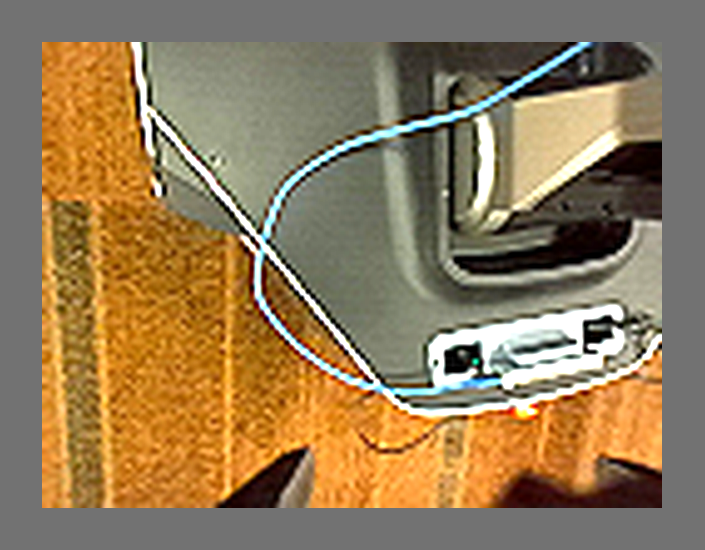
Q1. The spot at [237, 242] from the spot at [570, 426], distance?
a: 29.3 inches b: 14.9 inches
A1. a

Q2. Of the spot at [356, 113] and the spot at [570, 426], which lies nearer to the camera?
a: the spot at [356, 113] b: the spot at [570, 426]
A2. a

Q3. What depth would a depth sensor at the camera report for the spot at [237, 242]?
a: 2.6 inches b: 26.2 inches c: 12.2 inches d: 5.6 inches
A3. b

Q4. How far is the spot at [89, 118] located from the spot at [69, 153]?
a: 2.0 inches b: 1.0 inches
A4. a

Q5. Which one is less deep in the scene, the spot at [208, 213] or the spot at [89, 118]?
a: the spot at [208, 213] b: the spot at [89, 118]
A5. a

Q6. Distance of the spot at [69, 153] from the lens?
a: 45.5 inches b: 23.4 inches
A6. b

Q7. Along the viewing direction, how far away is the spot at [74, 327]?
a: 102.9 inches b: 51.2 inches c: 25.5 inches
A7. c

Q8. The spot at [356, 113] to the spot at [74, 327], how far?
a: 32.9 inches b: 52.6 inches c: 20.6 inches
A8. c

